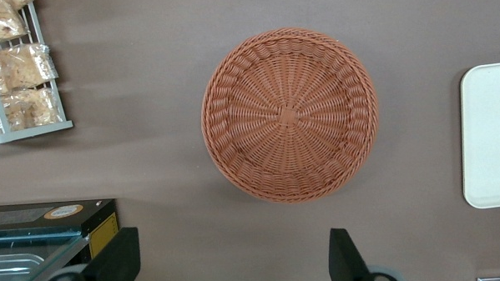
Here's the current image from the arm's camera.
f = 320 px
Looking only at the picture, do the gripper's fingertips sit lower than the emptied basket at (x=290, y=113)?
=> Yes.
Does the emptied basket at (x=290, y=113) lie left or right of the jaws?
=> Right.
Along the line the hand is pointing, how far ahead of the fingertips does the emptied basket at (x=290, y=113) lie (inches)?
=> 16.7 in.
